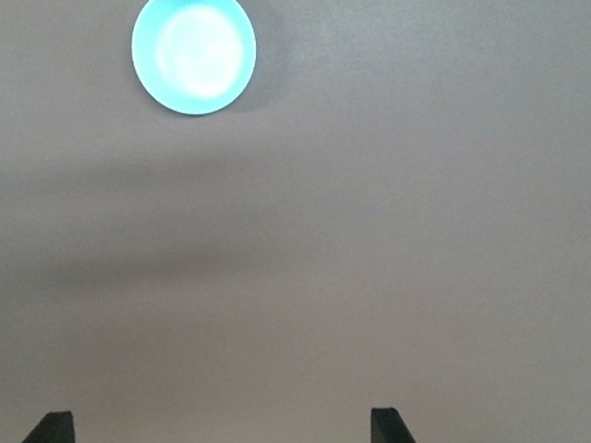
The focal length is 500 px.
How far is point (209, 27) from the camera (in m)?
0.511
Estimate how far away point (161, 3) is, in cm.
49.4
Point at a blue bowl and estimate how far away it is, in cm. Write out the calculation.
Position in the image: (195, 48)
Opposite edges: (130, 48), (256, 48)
Size in pixels = 256 − 130 = 126 px
Actual size ≈ 12.6 cm
Depth = focal length × actual size / size in pixels = 500 × 12.6 / 126 = 50.0 cm
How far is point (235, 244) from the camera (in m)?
0.571
